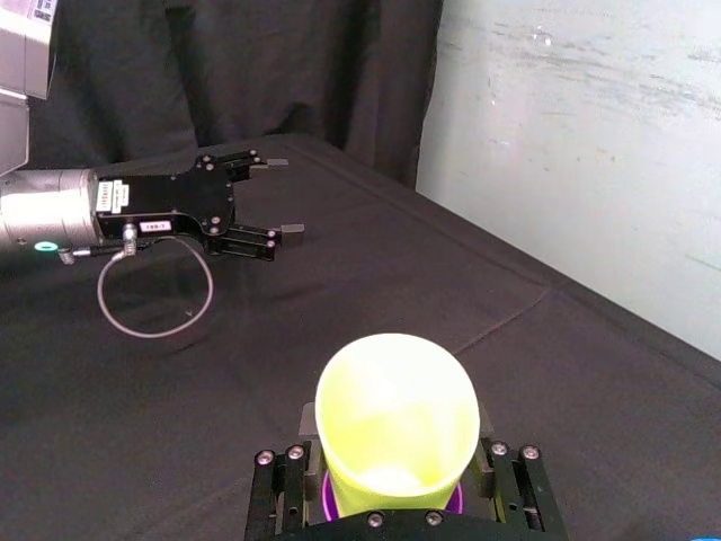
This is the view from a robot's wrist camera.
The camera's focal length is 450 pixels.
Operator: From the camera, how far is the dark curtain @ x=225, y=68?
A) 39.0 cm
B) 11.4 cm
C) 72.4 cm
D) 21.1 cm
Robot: C) 72.4 cm
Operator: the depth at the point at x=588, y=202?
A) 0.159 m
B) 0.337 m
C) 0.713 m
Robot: C) 0.713 m
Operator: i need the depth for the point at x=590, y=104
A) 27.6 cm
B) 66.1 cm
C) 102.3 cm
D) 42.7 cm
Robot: B) 66.1 cm
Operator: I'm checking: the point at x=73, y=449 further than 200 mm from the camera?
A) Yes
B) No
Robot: A) Yes
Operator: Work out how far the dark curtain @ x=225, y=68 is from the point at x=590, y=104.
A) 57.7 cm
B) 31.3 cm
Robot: A) 57.7 cm
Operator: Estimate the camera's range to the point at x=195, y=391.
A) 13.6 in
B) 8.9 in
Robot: A) 13.6 in
